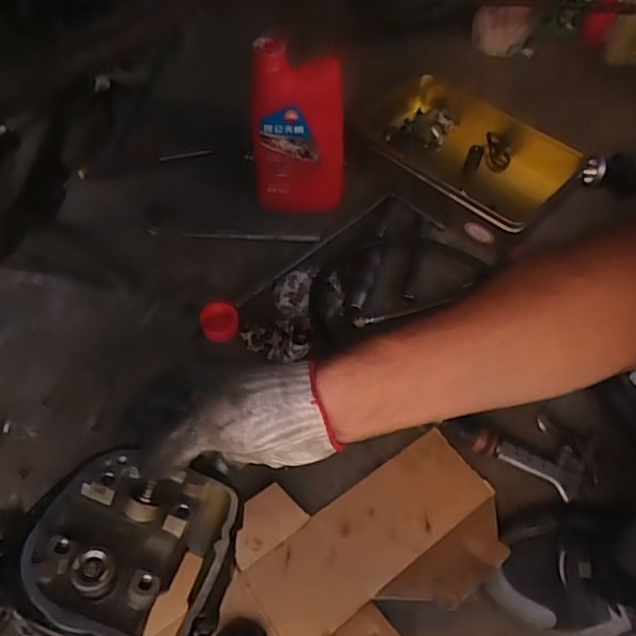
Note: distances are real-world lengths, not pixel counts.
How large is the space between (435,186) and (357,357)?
0.522m

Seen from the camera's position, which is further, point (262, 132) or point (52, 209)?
point (262, 132)

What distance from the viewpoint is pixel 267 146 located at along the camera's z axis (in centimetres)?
71.9

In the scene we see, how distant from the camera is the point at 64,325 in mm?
658

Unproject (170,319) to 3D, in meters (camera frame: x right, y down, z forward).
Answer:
(-0.185, 0.002, 0.677)

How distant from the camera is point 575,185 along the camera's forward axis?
33.37 inches

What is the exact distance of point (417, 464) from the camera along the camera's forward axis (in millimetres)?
562

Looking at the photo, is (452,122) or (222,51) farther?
(452,122)

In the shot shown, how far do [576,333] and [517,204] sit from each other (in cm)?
71.7

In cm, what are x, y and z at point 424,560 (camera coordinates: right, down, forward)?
(9.9, 22.7, 50.6)

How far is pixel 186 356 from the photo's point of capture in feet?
2.187

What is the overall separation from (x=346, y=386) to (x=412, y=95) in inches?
31.75

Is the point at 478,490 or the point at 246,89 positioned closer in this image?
the point at 478,490

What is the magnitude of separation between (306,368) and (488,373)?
4.55 inches

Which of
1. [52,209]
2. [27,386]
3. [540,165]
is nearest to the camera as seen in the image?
[52,209]

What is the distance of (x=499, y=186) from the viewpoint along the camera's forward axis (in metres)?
0.953

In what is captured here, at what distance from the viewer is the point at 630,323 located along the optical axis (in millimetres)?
338

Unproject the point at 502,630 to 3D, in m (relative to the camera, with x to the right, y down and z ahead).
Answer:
(0.168, 0.284, 0.493)

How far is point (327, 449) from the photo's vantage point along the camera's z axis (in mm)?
340

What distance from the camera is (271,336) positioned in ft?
2.052

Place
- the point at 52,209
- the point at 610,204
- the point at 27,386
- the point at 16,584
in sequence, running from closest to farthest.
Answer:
1. the point at 16,584
2. the point at 52,209
3. the point at 27,386
4. the point at 610,204

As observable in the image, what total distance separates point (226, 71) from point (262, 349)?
36.6 cm

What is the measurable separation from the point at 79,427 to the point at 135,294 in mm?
170
